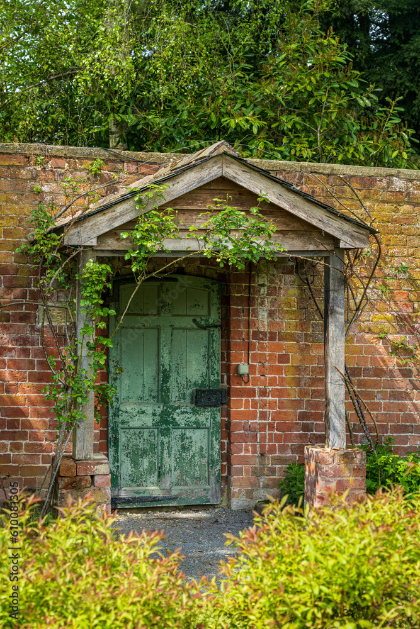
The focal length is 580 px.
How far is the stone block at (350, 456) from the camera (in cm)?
498.0
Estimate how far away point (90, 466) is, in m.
4.559
